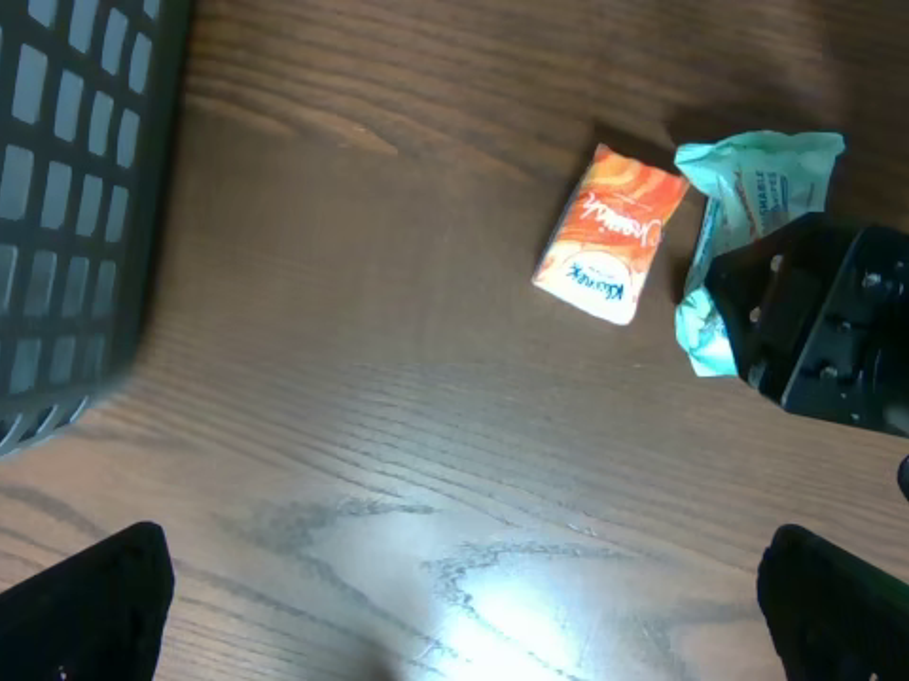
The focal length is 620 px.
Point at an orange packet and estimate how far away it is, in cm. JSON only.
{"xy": [595, 265], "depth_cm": 28.8}
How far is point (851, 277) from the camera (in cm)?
18.8
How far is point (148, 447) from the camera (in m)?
0.347
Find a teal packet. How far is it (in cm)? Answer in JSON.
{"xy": [758, 173], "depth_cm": 28.6}
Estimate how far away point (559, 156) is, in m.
0.321
